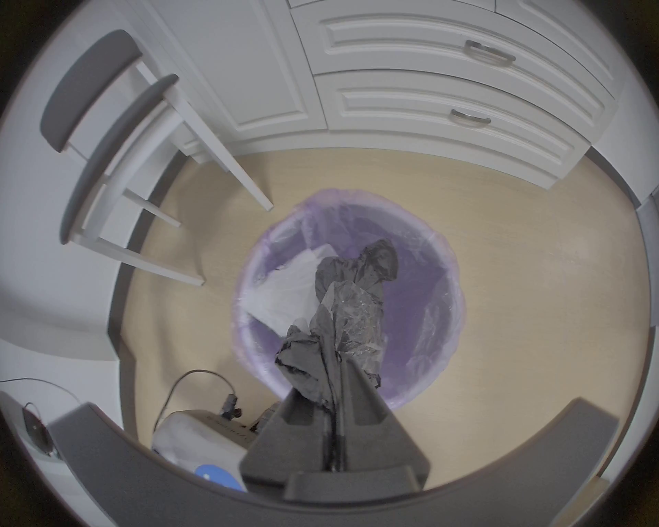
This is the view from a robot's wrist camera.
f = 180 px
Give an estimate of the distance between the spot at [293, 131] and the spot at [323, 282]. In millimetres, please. Approx. 636mm
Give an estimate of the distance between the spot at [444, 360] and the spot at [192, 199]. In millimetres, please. Approx. 1010mm
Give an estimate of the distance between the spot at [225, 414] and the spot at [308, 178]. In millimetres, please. Approx. 666mm
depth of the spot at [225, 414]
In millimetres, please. Approx. 266mm
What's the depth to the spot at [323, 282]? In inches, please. Approx. 3.9in
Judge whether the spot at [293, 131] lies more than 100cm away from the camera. No
